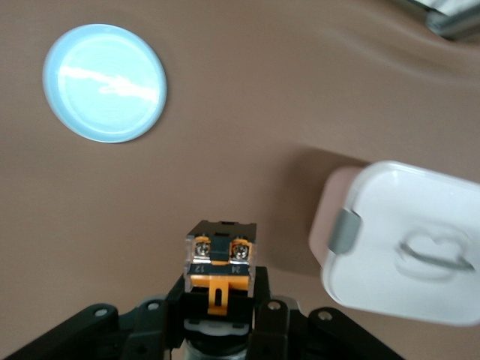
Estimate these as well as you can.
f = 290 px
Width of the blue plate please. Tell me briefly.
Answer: 19.1 cm or so.
